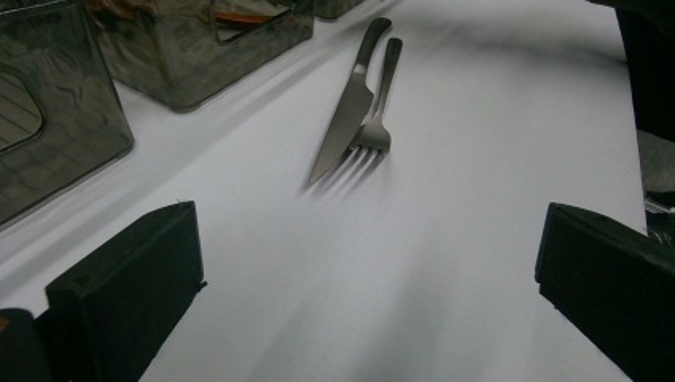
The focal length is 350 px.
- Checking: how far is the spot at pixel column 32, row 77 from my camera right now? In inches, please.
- 5.2 inches
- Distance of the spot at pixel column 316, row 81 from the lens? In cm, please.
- 25.5 centimeters
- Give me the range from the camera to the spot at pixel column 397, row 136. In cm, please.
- 22.3 centimeters
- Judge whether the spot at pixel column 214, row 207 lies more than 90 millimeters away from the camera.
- yep
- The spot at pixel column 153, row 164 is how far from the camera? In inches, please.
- 7.2 inches
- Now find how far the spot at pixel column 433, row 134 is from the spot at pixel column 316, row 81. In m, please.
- 0.094 meters
